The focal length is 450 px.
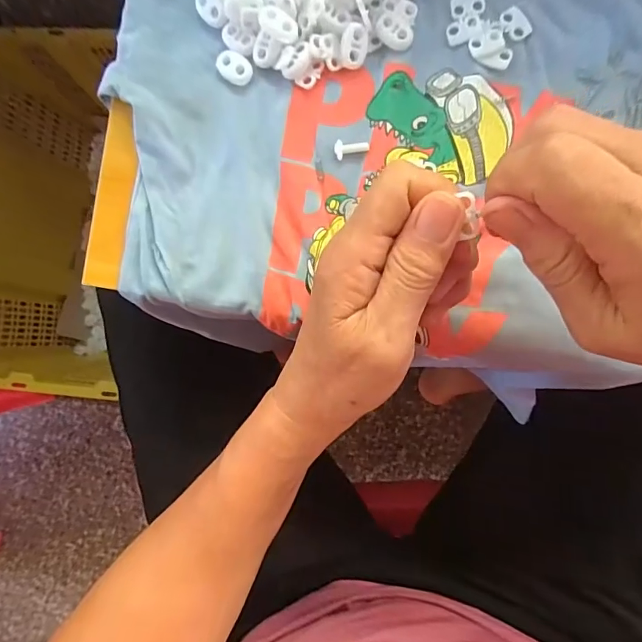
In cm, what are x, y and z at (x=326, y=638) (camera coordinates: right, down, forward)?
(0.4, 21.5, 30.7)

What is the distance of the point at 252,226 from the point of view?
0.261 meters

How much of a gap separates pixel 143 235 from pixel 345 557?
30.1 centimetres

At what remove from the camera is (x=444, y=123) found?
10.09 inches

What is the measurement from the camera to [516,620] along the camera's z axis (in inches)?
13.44

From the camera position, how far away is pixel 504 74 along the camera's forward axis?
0.252m

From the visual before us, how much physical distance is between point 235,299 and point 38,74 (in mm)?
674

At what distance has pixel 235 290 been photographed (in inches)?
10.37

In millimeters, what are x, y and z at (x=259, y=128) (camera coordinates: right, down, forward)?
(-36, -111, 262)

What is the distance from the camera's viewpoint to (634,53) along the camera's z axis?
24.6 cm

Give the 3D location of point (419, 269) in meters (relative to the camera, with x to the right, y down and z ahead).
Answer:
(0.039, -0.020, 0.178)

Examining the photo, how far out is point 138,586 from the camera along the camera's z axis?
24.1 cm

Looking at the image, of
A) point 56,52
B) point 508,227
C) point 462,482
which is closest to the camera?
point 508,227

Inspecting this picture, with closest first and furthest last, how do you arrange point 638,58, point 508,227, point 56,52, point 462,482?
point 508,227 → point 638,58 → point 462,482 → point 56,52

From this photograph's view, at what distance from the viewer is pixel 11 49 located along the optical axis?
641 millimetres

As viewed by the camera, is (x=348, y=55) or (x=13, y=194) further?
(x=13, y=194)

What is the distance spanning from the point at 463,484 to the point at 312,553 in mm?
143

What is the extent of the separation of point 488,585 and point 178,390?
291mm

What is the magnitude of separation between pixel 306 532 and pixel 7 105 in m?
0.706

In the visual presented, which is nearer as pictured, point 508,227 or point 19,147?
point 508,227

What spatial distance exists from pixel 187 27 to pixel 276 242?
140 mm

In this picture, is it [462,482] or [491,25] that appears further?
[462,482]

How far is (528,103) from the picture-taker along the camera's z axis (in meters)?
0.252
